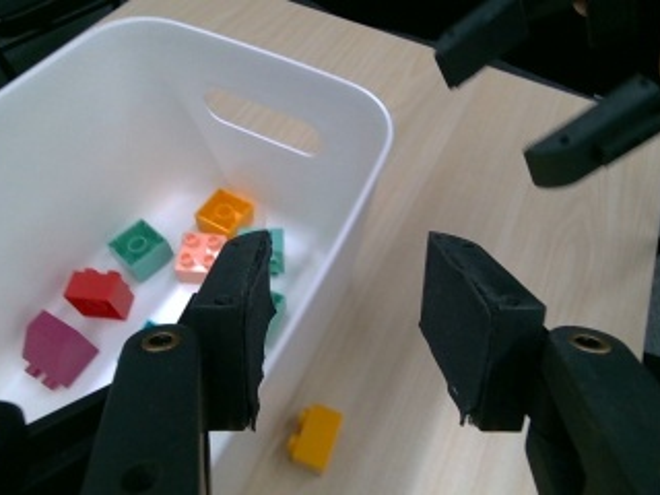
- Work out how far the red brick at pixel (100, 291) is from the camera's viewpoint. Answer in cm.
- 28.2 cm.
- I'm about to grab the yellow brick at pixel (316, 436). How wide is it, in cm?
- Approximately 2.4 cm.
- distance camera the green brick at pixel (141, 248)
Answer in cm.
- Its depth is about 31.7 cm.
